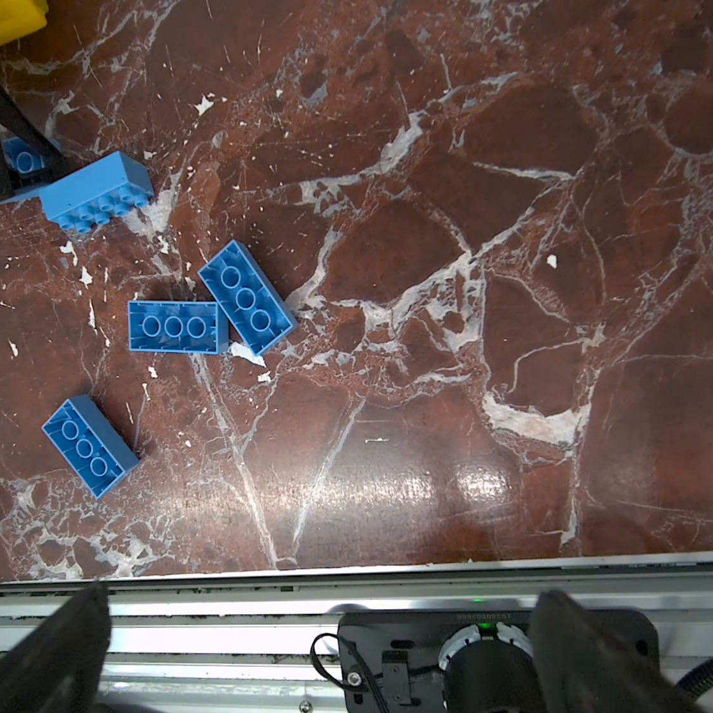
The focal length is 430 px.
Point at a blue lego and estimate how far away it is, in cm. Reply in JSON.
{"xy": [81, 433], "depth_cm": 31.0}
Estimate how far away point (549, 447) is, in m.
0.27
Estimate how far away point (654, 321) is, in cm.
25.5
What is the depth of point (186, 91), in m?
0.29
